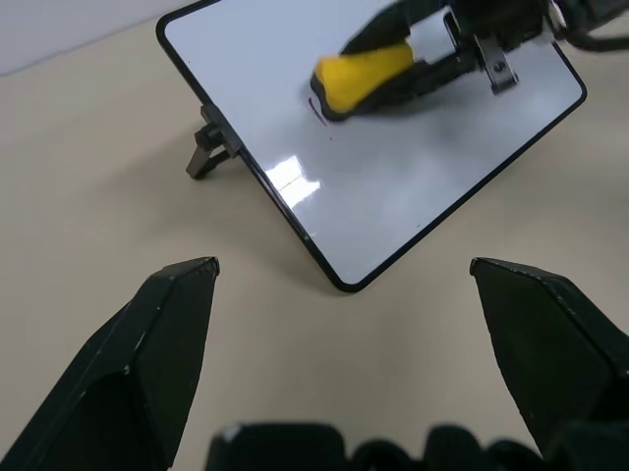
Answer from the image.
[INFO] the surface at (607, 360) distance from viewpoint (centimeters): 6.0
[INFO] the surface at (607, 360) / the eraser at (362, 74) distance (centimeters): 20.2
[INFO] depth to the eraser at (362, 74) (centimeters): 22.5
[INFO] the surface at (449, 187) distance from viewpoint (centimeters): 25.8
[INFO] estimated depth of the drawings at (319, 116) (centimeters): 23.9
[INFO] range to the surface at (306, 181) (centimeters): 22.9
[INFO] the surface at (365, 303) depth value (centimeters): 22.5
